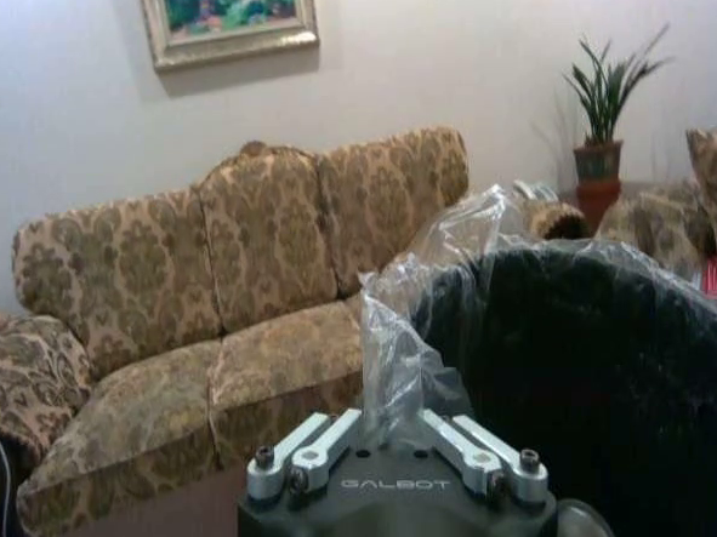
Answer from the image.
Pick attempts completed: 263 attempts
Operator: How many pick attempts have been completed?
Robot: A total of 263 pick attempts have been completed.
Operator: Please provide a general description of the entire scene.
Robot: The photo shows an indoor seating area with ornately patterned upholstered furniture set against a pale wall, on which a framed picture hangs. A potted plant with long green leaves stands towards the right, and a large dark container with a clear plastic liner occupies the right foreground. The jaws of a gripper are visible at the bottom edge.
Operator: At what distance from the camera does the trash bin located at (x=601, y=381) appear? Say it as you would aloud.
Robot: thirty-one centimetres
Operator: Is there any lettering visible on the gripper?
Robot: Yes, there is lettering visible on the gripper.
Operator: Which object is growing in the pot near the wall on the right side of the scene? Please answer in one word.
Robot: Plant
